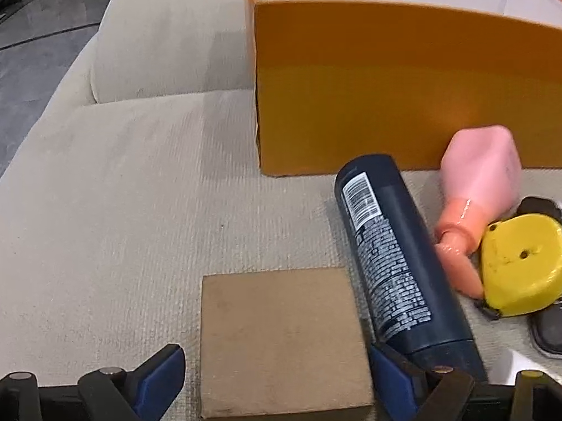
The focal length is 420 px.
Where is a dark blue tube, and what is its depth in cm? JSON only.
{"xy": [417, 313], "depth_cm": 15.5}
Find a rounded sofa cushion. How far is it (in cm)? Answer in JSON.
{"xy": [173, 26], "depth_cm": 38.1}
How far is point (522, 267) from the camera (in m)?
0.174
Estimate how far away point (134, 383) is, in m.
0.101
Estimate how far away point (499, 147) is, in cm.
20.0
